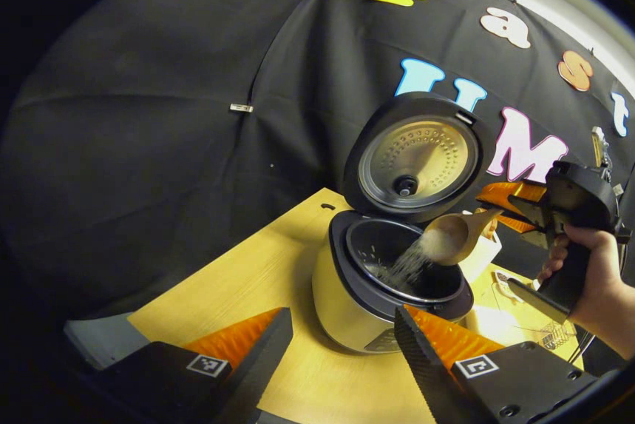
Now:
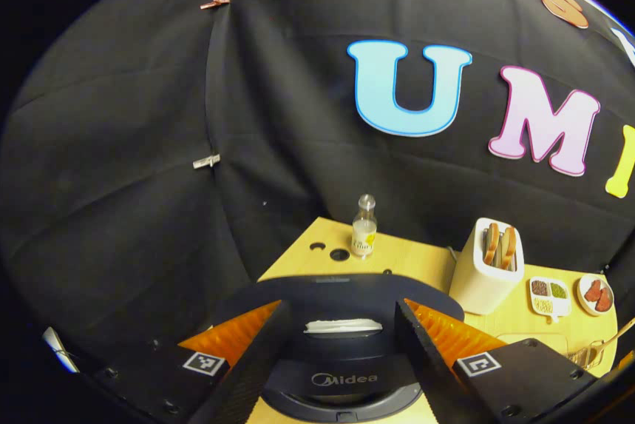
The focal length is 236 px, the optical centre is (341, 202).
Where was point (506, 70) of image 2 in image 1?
[506, 110]
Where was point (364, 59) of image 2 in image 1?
[411, 73]
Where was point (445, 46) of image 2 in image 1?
[471, 81]
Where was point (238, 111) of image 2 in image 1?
[288, 77]
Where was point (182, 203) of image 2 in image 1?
[201, 139]
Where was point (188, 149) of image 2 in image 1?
[231, 92]
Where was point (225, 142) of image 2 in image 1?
[261, 99]
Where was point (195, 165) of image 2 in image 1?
[232, 107]
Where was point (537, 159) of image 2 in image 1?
[510, 179]
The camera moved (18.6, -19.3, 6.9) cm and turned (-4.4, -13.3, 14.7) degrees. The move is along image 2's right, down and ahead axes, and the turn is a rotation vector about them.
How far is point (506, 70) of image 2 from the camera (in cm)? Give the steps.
Same point in image 1: (506, 110)
Lens distortion: too large to triangulate
Depth ≈ 39.9 cm
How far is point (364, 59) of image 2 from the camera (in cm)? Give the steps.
Same point in image 1: (411, 73)
Lens distortion: too large to triangulate
Depth ≈ 52.7 cm
